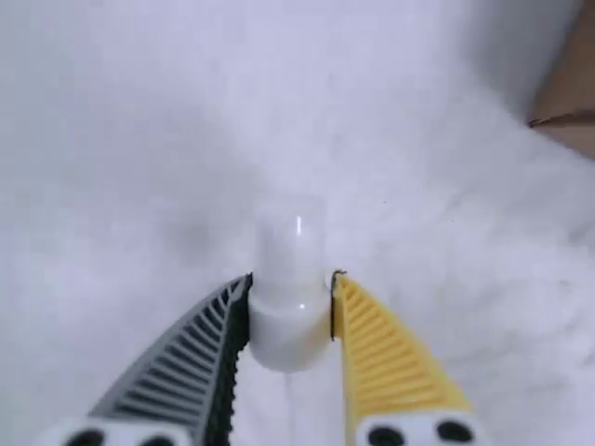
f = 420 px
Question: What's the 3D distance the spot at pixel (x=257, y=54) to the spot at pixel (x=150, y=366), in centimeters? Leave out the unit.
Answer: 11.1

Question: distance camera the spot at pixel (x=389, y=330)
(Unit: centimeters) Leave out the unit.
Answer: 10.5

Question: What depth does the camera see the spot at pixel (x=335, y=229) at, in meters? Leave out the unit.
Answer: 0.164

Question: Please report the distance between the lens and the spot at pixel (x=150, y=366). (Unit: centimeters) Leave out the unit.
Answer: 9.1

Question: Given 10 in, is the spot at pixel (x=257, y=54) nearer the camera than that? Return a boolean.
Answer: true

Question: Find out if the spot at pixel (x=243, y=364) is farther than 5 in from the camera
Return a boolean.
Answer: true

